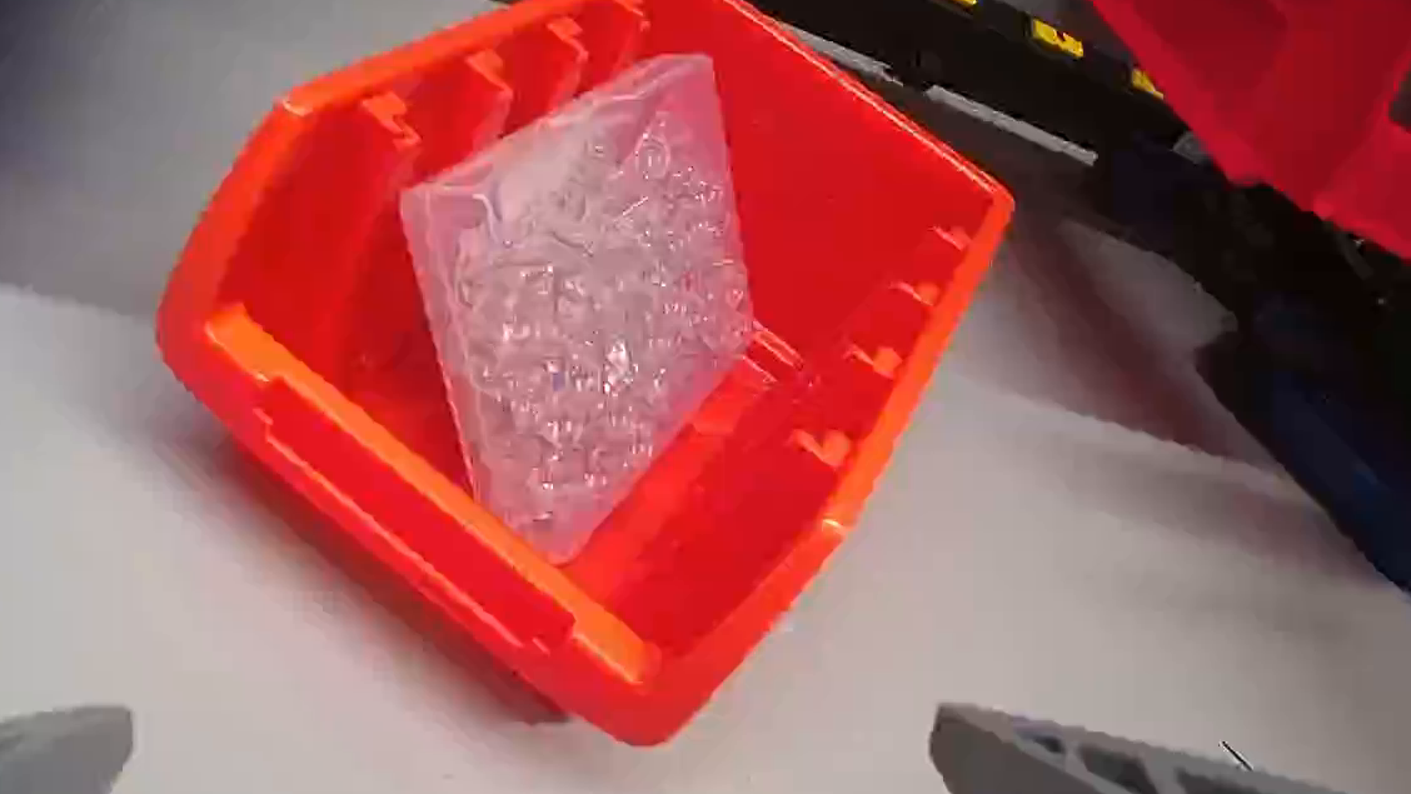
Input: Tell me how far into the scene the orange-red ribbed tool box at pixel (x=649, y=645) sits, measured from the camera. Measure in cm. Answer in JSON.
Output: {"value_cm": 18.8}
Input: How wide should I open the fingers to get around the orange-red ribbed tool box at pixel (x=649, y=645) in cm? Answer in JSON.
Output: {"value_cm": 10.3}
